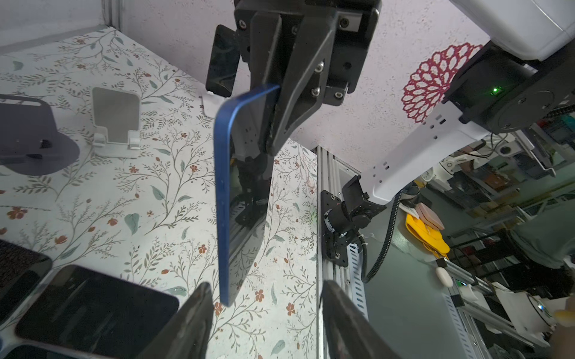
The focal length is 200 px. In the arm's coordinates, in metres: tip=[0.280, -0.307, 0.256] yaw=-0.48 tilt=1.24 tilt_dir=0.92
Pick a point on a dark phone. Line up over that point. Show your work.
Dark phone: at (94, 313)
Spot straight below the gripper: (182, 344)
Gap right in the image ≈ -0.108 m
Gap up in the image ≈ 0.024 m
Image right, in the arm's axes = (cos(yaw), sin(yaw)) = (cos(-0.48), sin(-0.48)) = (0.887, -0.462)
Image up, in the arm's axes = (-sin(yaw), cos(yaw)) = (0.462, 0.887)
Move = gap right · image right + gap up · image up = -0.108 · (0.887, -0.462) + 0.024 · (0.462, 0.887) = (-0.085, 0.071) m
Goal = tip + move = (0.280, -0.307) + (-0.085, 0.071) = (0.195, -0.236) m
Distance to move = √((-0.085)² + 0.071²) = 0.111 m
Lined up before moving (within 0.02 m)? 0.111 ≥ 0.02, so no
